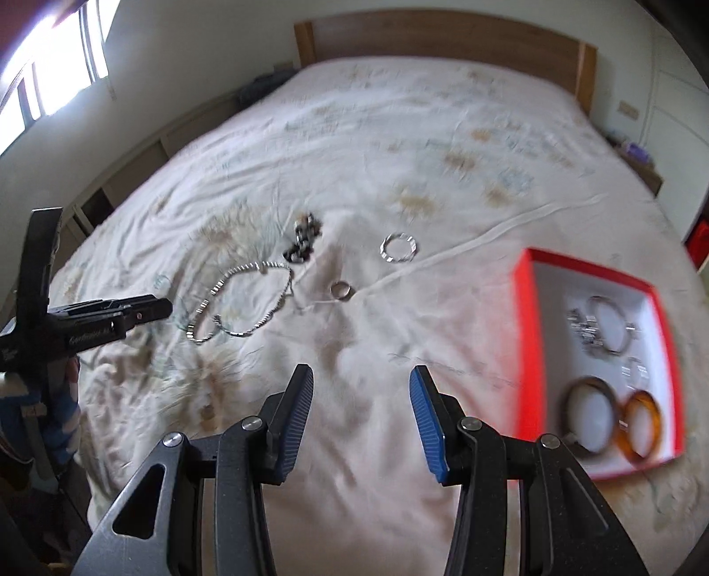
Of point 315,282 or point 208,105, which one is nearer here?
point 315,282

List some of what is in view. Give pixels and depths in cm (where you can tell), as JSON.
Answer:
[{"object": "red box", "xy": [524, 336], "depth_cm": 19.6}, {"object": "bed", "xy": [399, 132], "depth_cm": 48.6}, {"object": "thin silver bangle", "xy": [399, 247]}, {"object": "dark beaded bracelet", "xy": [304, 241]}, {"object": "wooden headboard", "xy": [443, 40]}, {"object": "small ring", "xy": [342, 290]}]

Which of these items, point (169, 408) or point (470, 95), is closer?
point (169, 408)

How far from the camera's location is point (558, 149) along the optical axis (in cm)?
46.5

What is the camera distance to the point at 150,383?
0.211 metres

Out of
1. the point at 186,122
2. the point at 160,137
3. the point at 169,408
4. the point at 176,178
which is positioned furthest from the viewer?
the point at 186,122

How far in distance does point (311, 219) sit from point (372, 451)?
27.7cm

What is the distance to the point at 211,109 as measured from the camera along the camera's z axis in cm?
125.9

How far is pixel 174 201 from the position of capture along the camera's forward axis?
46.5 centimetres

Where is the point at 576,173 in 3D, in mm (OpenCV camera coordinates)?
(440, -261, 381)

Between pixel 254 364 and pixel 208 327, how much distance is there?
8.9cm

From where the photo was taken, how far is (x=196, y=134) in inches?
49.16

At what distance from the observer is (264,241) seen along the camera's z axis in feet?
1.074

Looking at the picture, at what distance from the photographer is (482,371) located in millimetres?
197

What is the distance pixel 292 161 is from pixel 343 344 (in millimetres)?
380

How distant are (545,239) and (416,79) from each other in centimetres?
105.5

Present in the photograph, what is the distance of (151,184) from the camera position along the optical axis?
2.012ft

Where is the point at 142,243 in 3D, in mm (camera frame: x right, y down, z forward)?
(-407, -109, 382)
